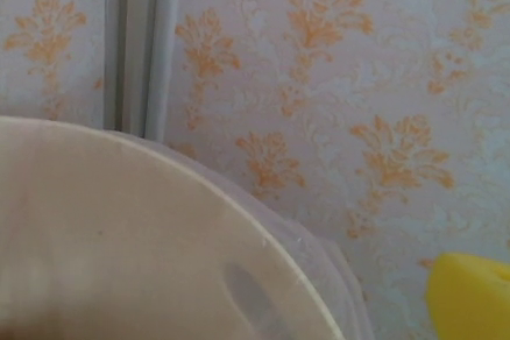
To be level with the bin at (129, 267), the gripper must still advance 113 mm.
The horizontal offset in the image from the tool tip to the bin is 39 mm left.
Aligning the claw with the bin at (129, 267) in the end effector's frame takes 39 mm left and 114 mm down.
